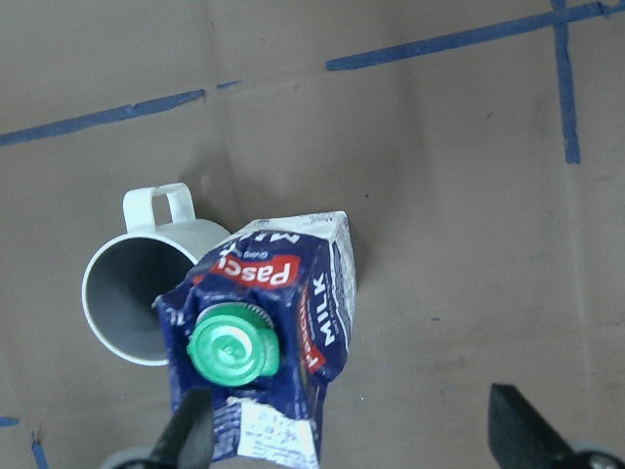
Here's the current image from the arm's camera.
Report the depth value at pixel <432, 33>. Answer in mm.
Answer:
323mm
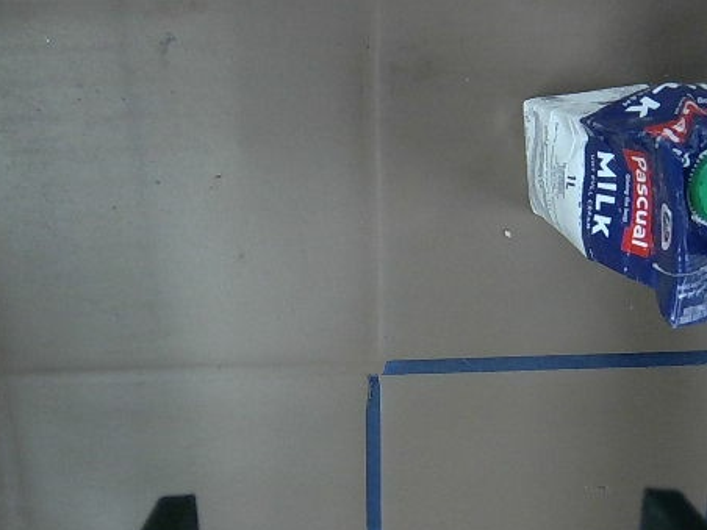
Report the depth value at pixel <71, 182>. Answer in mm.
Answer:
442mm
